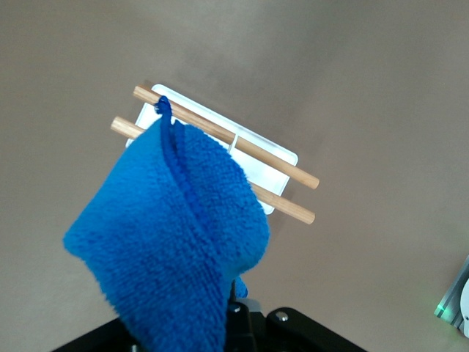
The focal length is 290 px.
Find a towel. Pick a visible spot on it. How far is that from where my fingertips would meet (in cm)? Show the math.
Where the fingertips would meet: pixel (218, 286), depth ~ 16.4 cm
Towel: pixel (168, 235), depth ~ 9.5 cm
Ahead = object depth - fingertip depth = 9.5 - 16.4 = -6.9 cm
Right of the fingertips ~ -1.2 cm
Down from the fingertips ~ -4.3 cm
Total distance = sqrt(ahead**2 + right**2 + down**2) = sqrt((-6.9)**2 + (-1.2)**2 + (-4.3)**2) = 8.2 cm
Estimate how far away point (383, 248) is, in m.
0.498
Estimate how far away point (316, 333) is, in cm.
9.9
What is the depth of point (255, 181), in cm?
42.4
